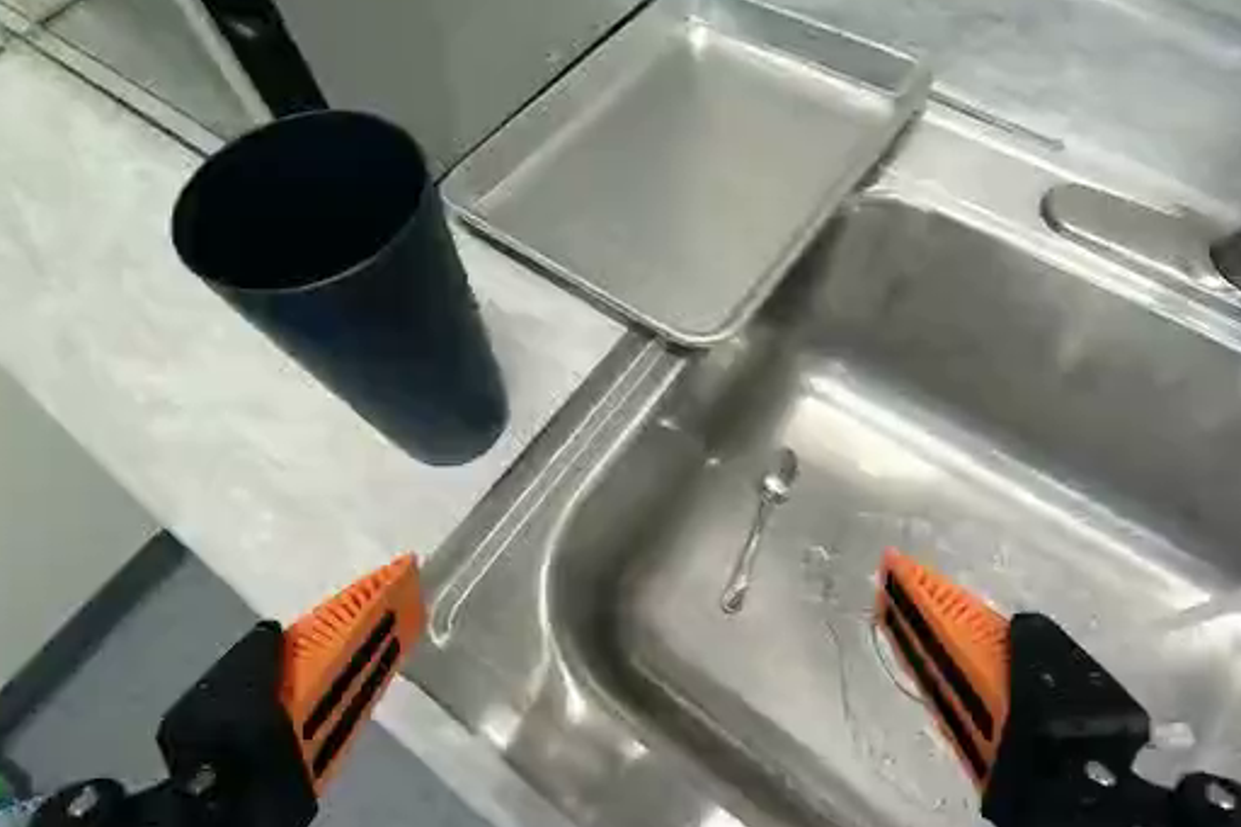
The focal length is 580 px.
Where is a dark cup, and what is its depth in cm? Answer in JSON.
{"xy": [313, 221], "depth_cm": 25.3}
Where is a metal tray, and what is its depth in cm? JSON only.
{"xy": [675, 173], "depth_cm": 44.6}
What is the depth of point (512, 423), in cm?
35.4
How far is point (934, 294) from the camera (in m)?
0.47
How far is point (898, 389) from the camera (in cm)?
55.6
